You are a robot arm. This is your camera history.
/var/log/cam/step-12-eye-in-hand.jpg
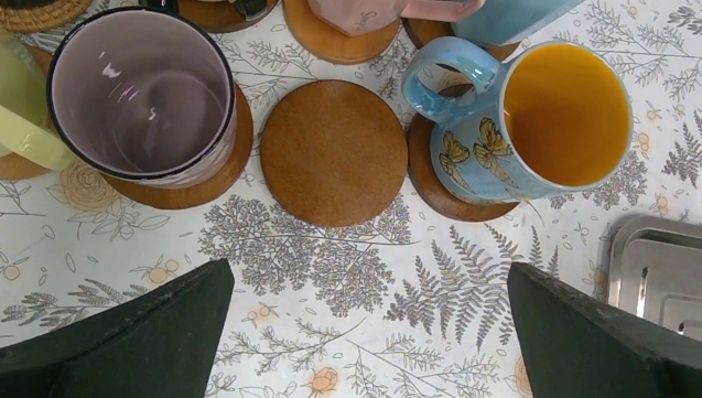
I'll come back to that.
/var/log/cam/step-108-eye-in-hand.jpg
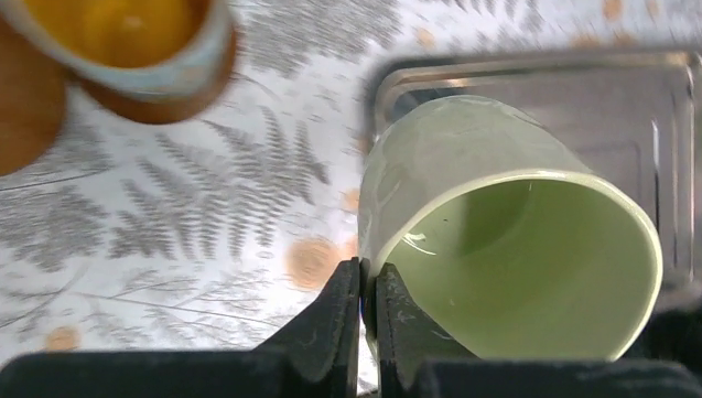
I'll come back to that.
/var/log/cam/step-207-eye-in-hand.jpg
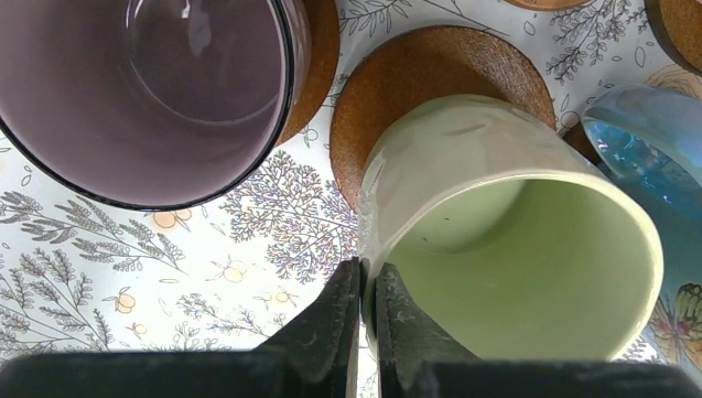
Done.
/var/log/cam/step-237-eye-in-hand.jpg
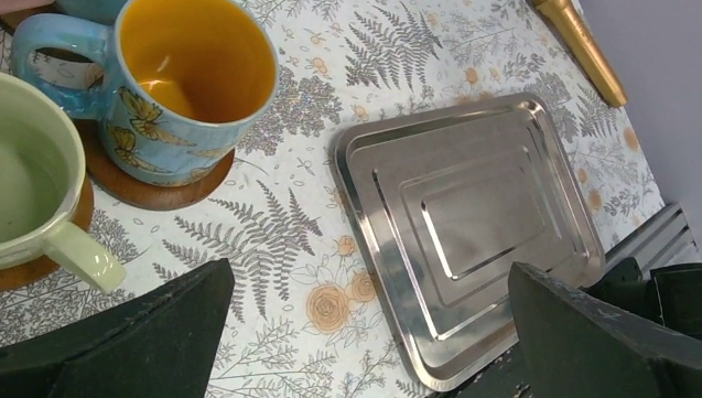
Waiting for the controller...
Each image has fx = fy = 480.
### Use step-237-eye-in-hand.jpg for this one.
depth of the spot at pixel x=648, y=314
Around 0.517 m

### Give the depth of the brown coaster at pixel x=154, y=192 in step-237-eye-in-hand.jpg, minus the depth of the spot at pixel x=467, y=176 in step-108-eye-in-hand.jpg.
0.214 m

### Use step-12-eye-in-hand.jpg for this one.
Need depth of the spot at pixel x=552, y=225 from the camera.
Around 0.389 m

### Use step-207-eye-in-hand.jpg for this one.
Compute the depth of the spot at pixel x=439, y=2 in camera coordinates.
Around 0.215 m

